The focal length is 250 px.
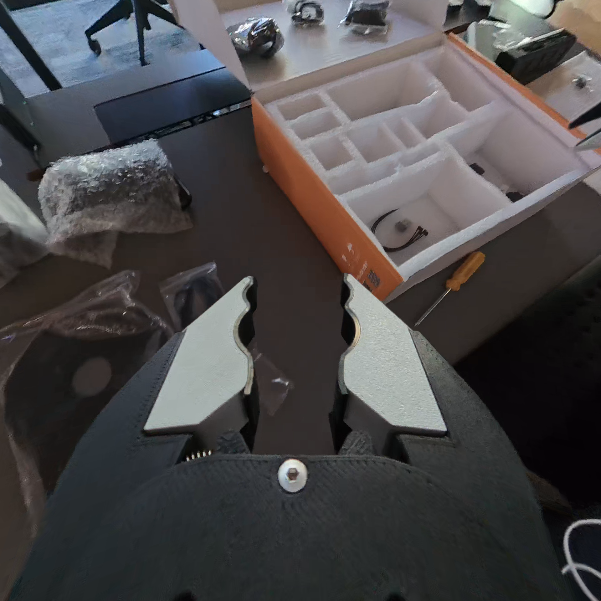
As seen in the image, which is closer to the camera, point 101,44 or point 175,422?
point 175,422

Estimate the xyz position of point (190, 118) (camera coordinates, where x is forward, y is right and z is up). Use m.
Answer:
(0.408, -0.178, 0.294)

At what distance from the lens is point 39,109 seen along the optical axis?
394 millimetres

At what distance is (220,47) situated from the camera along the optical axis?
12.60 inches

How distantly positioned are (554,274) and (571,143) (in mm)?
165

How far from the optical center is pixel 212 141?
1.277 ft

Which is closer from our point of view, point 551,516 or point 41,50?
point 551,516

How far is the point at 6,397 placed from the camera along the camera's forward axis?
0.821 ft

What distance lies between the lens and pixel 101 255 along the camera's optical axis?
30.2 centimetres

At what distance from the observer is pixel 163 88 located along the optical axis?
42.7 centimetres

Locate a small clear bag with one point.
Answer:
(271, 382)

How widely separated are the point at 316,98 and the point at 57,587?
0.42 m

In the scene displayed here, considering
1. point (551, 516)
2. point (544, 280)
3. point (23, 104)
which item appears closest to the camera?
point (551, 516)

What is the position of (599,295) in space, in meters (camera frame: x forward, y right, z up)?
(0.310, 0.368, 0.007)

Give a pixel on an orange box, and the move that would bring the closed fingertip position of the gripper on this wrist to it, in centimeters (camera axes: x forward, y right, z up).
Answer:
[320, 208], offset (13.5, 2.3, 9.1)

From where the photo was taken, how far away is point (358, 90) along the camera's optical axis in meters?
0.35

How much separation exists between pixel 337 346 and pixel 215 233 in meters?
0.21

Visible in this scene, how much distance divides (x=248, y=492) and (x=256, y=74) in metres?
0.43

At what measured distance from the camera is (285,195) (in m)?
0.36
